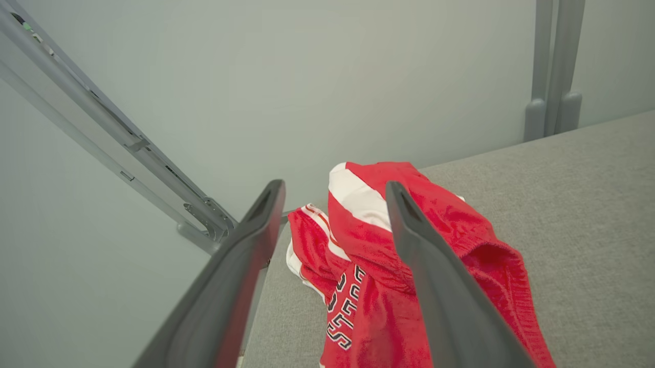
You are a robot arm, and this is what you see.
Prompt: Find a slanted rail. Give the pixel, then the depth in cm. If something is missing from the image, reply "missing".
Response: x=128, y=143, 65.9 cm

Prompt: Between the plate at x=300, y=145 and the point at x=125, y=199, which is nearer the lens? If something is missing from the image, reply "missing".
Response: missing

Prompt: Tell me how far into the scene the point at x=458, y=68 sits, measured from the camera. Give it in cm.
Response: The camera is 51.0 cm from the point at x=458, y=68.

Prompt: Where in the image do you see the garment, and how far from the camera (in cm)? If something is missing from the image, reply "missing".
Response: x=368, y=245, 19.7 cm

